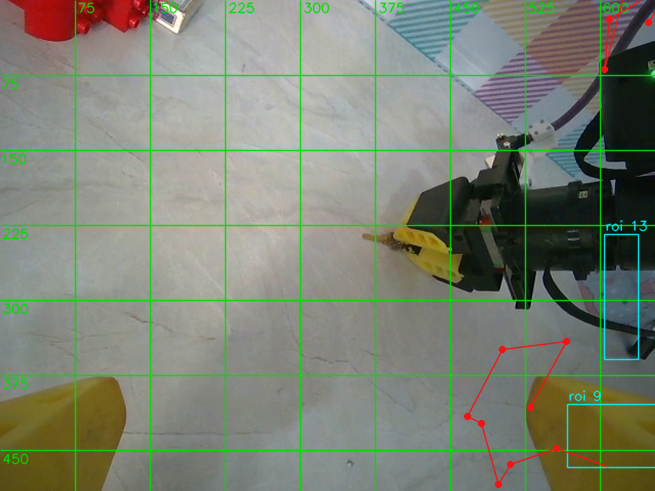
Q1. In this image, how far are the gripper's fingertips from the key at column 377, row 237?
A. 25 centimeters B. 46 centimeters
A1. A

